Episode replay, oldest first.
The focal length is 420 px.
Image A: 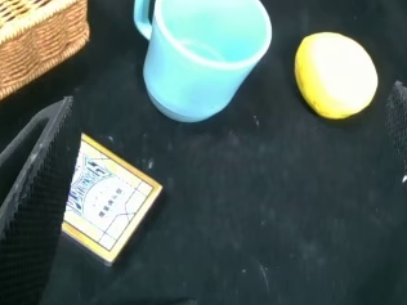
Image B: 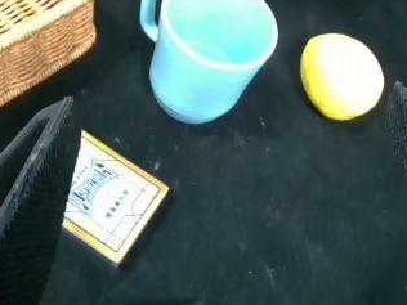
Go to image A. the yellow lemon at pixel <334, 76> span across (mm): 68
